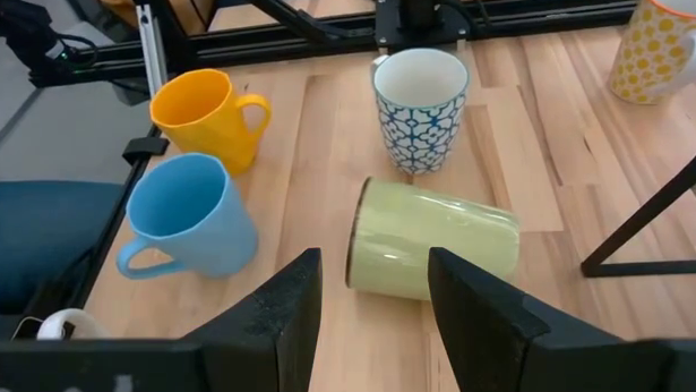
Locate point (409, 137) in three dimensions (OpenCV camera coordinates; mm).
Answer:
(56, -54, 339)

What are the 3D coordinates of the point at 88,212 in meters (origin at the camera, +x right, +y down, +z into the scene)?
(-0.403, 0.026, 0.560)

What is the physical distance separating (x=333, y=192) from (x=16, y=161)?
2154 mm

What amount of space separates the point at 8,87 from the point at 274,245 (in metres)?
2.807

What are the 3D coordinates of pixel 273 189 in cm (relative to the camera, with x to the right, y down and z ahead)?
(-8.4, -0.7, 41.4)

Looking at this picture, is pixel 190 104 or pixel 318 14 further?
pixel 318 14

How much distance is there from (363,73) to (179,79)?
240 millimetres

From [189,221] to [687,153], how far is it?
49.9cm

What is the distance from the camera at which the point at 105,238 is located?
16.08 inches

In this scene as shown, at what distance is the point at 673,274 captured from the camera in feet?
0.994

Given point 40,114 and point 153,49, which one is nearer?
point 153,49

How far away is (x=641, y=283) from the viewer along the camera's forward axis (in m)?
0.302

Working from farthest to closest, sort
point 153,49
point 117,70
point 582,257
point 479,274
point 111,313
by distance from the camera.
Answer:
point 117,70 → point 153,49 → point 111,313 → point 582,257 → point 479,274

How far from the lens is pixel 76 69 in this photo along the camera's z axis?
0.602 meters

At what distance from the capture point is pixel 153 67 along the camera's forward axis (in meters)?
0.504

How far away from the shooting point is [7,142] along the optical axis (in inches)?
74.64

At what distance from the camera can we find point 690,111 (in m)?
0.394

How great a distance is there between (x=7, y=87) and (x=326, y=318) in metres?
2.899

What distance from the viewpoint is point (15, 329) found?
30.0 cm

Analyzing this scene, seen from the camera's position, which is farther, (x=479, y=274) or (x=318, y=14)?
(x=318, y=14)

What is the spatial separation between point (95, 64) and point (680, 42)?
780 millimetres

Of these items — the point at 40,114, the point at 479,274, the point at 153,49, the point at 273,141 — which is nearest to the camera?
the point at 479,274

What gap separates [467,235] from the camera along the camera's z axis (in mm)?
258
